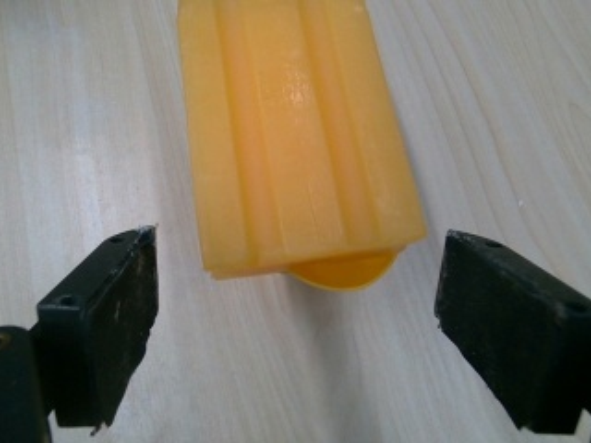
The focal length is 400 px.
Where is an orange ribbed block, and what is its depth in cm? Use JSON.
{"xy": [309, 207], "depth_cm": 12.7}
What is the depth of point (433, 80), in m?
0.233
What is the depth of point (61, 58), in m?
0.248
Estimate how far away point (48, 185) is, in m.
0.226
